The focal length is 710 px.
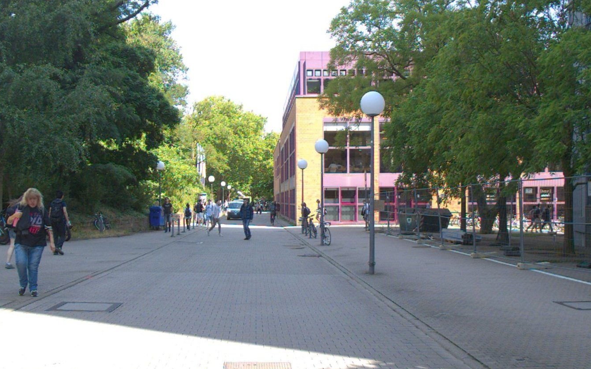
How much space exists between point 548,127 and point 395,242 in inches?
446

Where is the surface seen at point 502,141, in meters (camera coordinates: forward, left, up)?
(20.42, -5.83, 1.16)

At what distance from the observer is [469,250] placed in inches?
874

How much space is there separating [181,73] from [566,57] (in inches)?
2473

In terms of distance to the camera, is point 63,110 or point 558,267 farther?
point 63,110

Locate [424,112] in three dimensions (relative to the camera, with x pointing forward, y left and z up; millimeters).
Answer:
(26128, -4683, 2464)

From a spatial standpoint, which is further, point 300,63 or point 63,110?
point 300,63

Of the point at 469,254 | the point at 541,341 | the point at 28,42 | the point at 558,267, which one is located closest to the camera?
the point at 541,341

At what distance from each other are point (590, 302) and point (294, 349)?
5665 mm

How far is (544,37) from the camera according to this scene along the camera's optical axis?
19.6 metres

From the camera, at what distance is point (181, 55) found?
7461 centimetres

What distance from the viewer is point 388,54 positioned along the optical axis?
113 feet

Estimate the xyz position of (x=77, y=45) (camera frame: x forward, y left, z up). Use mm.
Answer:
(31868, 9765, 5925)

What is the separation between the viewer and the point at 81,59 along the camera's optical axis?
3271cm

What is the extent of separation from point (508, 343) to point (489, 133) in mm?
12463

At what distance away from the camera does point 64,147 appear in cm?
2538

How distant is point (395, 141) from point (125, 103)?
47.5 ft

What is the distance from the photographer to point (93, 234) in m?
30.5

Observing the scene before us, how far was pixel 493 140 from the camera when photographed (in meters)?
22.6

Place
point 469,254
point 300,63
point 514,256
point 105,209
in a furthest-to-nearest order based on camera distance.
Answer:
point 300,63 > point 105,209 > point 469,254 > point 514,256

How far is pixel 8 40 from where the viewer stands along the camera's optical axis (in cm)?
2427

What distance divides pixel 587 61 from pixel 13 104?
17.3 meters

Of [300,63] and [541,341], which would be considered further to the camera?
[300,63]
